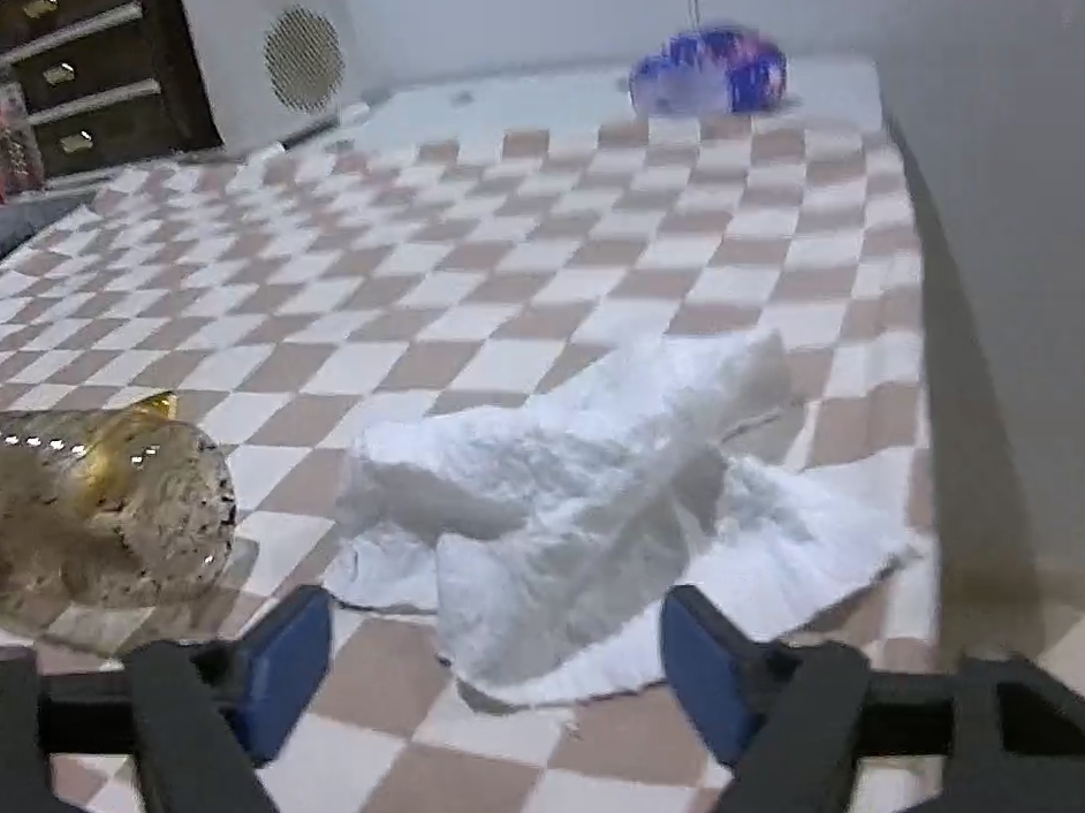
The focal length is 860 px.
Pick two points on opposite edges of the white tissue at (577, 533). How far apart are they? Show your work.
True size ≈ 14.4 cm
Edges: (352, 605), (787, 468)
Apparent size = √((787 − 352)² + (605 − 468)²) = 456 px
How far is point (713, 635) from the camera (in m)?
0.106
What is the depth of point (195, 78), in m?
0.739
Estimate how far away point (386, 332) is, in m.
0.418
